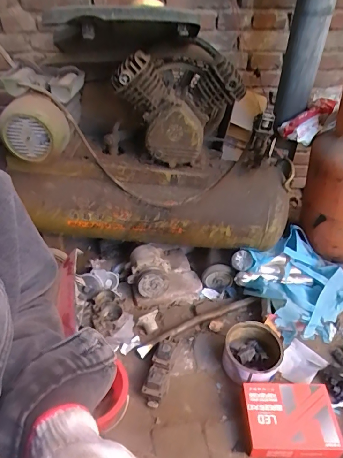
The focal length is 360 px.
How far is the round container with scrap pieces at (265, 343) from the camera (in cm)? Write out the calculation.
Edges: (252, 321), (252, 382)
True span ≈ 16.6 cm
Apparent span = 382 - 321 = 61 px
Distance from the camera = focal length × true span / apparent span = 360 × 16.6 / 61 = 98.0 cm
